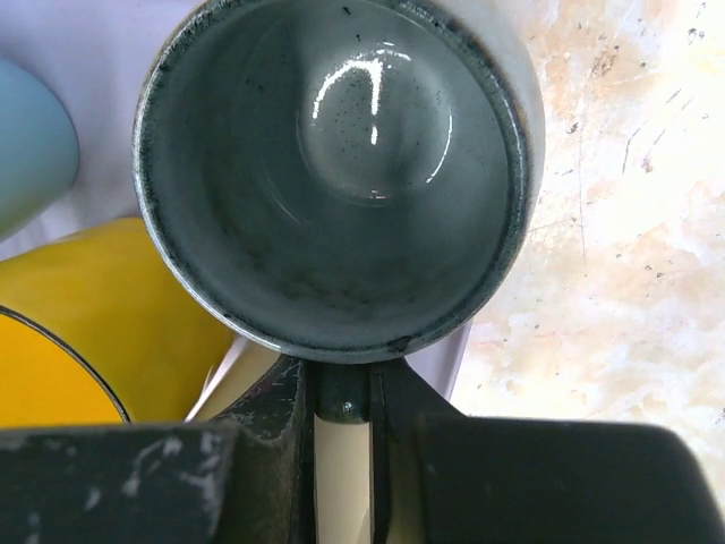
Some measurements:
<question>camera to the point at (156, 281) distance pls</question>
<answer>about 6.2 inches</answer>
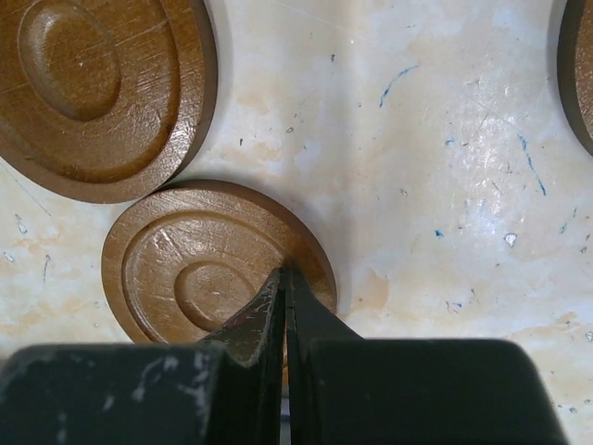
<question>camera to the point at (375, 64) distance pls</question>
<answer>about 4.7 inches</answer>
